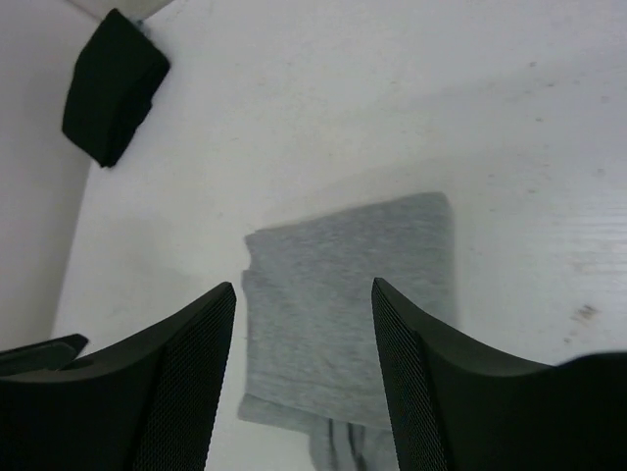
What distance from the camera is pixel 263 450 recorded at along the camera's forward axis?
318mm

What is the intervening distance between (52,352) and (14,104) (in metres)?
0.576

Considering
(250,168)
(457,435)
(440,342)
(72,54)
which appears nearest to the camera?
(457,435)

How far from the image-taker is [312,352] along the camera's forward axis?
307 mm

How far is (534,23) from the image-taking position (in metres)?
0.253

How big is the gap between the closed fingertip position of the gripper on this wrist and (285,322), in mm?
188

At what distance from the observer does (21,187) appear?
65.0cm

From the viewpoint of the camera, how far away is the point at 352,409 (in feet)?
0.907

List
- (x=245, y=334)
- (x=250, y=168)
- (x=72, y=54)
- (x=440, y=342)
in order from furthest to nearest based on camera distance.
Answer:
(x=72, y=54), (x=250, y=168), (x=245, y=334), (x=440, y=342)

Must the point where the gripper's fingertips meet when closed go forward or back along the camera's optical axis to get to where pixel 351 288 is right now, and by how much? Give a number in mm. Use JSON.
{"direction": "forward", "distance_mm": 147}

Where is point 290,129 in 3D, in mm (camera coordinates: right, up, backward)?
(-24, 107, -376)

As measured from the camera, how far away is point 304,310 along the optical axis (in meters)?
0.319

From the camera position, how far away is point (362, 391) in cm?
27.4

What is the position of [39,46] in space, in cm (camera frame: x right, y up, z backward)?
(-48.6, 33.9, -67.2)

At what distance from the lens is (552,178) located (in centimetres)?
22.8

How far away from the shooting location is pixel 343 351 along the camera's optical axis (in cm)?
29.0

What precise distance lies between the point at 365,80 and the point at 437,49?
0.063m

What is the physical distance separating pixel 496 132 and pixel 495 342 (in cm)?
13.5

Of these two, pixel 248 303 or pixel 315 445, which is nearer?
pixel 315 445

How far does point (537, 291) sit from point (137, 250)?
0.465m

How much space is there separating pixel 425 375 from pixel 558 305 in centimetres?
17.7

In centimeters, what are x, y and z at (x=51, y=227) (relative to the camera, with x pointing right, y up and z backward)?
(-47.5, 2.1, -68.6)

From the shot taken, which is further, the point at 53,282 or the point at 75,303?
the point at 53,282

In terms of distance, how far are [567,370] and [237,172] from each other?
39.9cm

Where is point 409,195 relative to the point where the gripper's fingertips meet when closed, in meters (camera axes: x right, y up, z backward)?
(0.074, 0.051, -0.134)

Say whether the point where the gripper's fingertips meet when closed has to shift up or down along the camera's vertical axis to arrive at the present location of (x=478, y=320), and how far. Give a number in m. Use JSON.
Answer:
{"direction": "down", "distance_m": 0.031}

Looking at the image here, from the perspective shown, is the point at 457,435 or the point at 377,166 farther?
the point at 377,166
